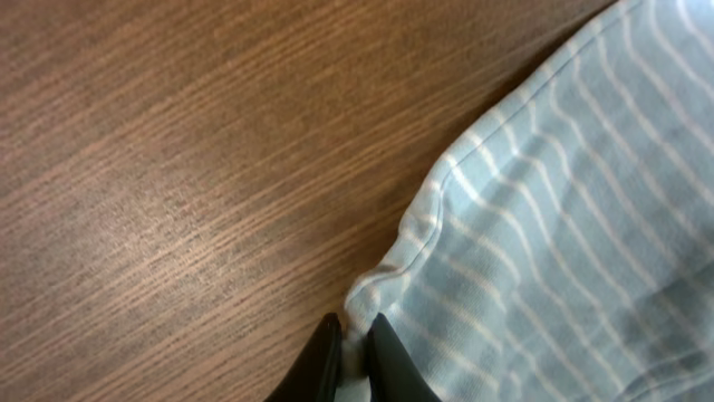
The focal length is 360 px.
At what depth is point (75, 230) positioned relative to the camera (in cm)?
11.8

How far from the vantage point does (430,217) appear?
0.115 m

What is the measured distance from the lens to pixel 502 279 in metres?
0.122

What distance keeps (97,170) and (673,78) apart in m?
0.192

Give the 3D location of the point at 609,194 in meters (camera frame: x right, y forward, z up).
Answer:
(0.086, 0.122, 0.002)

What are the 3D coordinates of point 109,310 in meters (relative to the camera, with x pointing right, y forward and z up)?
(-0.084, 0.121, -0.037)

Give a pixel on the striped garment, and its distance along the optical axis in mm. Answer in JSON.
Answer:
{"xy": [558, 223], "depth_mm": 122}

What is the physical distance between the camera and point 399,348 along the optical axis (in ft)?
0.238

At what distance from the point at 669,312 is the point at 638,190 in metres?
0.045

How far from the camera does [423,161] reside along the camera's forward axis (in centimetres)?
11.9

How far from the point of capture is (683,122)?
120mm

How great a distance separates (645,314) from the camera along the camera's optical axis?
12.6cm

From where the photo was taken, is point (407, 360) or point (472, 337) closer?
point (407, 360)

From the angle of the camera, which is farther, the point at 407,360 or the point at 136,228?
the point at 136,228

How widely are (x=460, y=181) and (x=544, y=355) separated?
7.0 centimetres

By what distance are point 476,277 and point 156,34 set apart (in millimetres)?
130

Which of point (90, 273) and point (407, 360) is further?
point (90, 273)

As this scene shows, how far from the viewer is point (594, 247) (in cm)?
12.4
